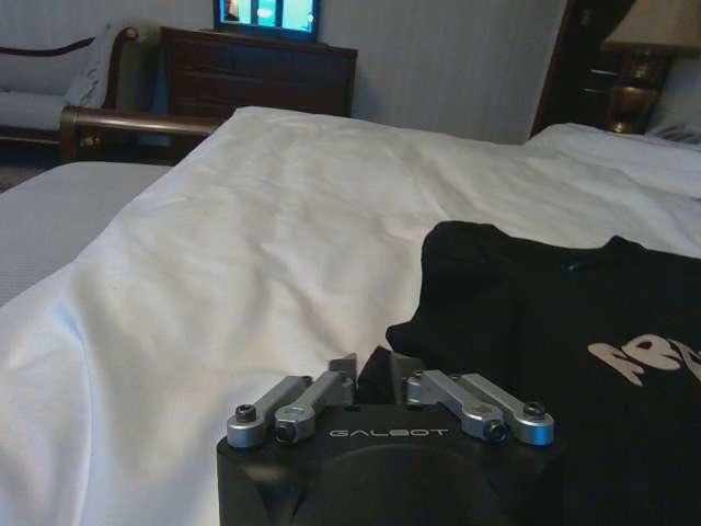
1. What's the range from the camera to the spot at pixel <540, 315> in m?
Approximately 0.4 m.
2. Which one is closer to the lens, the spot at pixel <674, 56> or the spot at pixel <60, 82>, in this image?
The spot at pixel <674, 56>.
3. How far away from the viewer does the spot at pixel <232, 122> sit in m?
Approximately 1.2 m.
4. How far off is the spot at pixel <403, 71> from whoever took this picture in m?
Approximately 3.2 m.
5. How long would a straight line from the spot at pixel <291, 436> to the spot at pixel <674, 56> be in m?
Approximately 2.8 m.
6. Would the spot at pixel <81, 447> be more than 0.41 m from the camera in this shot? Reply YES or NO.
NO.
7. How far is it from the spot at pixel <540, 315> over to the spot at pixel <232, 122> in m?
Approximately 1.1 m.
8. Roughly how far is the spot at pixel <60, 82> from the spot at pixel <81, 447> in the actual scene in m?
Approximately 3.4 m.
